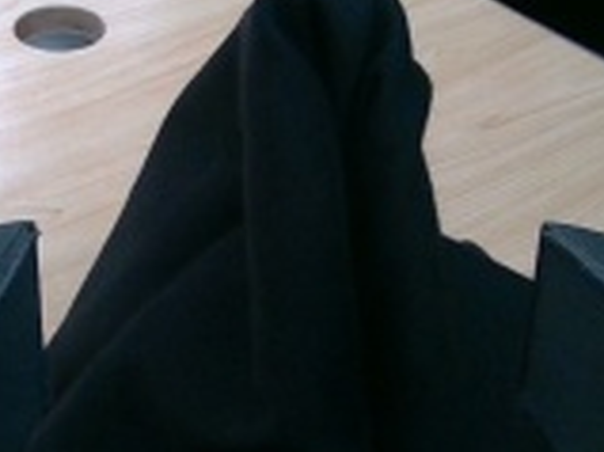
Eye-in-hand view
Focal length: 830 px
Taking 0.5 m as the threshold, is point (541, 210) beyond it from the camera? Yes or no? No
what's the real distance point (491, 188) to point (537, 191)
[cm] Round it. 2
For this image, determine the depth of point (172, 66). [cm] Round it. 43
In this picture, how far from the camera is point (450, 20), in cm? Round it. 50
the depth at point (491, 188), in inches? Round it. 15
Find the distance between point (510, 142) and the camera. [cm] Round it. 42
